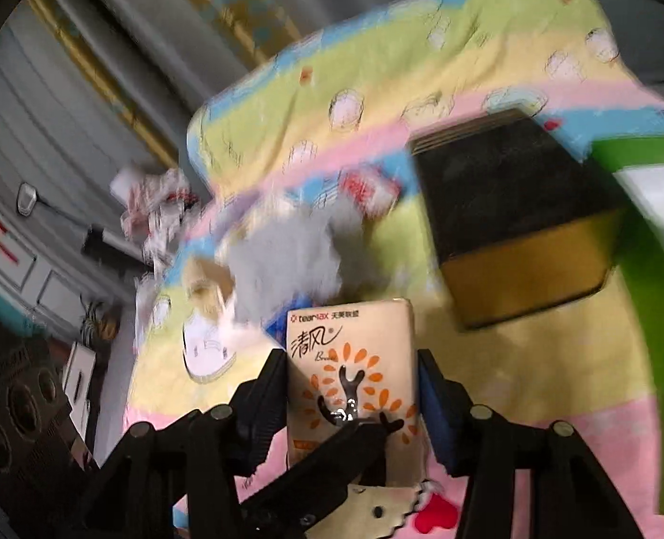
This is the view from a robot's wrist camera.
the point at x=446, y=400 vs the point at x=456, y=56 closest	The point at x=446, y=400.
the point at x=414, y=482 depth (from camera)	3.2 in.
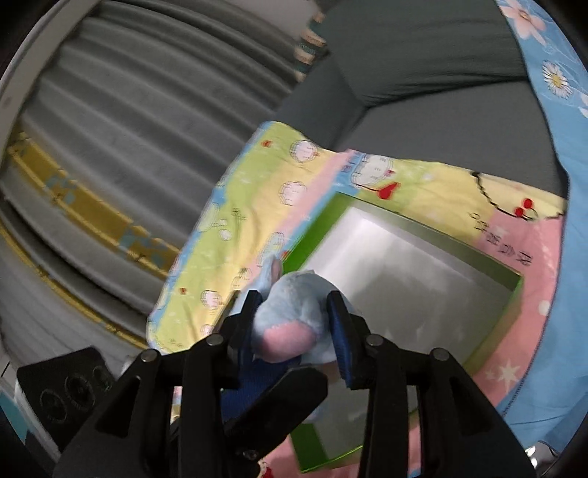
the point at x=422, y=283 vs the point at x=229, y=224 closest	The point at x=422, y=283.
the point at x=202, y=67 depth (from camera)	32.7 in.
